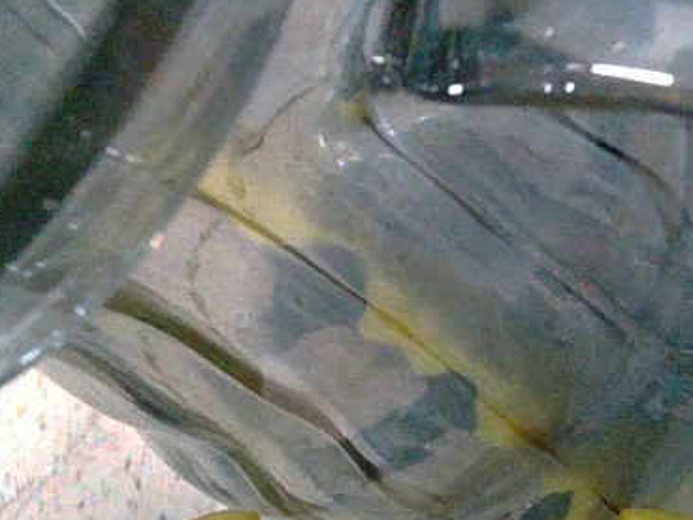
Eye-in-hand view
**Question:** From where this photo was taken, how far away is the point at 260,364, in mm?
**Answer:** 78 mm

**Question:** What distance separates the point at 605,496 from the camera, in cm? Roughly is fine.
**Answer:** 9 cm

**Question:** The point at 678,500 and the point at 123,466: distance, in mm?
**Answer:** 129 mm

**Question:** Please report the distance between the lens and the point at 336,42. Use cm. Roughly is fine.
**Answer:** 6 cm

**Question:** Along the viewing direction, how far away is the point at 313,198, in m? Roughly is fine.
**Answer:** 0.07 m

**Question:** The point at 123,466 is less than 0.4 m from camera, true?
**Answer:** yep

